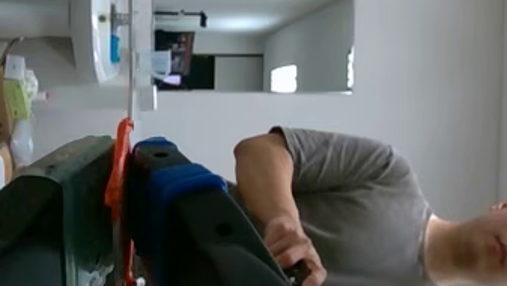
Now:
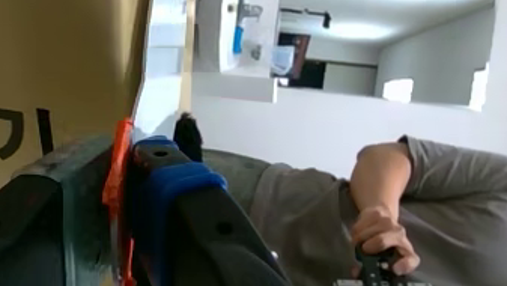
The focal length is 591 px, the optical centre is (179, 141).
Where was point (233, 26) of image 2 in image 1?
[108, 36]
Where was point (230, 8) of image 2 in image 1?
[102, 18]
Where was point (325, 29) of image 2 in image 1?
[204, 27]
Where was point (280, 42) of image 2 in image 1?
[158, 48]
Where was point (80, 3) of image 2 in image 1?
out of view
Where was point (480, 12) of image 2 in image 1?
[341, 2]
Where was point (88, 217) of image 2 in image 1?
on the gripper
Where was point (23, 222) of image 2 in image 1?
on the gripper
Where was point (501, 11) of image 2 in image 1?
out of view
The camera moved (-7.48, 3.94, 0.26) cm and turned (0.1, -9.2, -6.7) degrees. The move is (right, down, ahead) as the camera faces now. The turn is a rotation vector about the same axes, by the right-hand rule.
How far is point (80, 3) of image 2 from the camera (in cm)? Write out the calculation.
In image 1: out of view, so can't triangulate
Depth by eye ≈ 11.5 cm
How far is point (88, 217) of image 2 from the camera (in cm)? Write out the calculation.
In image 1: it moves with the camera, so can't triangulate
Depth by eye ≈ 10.6 cm
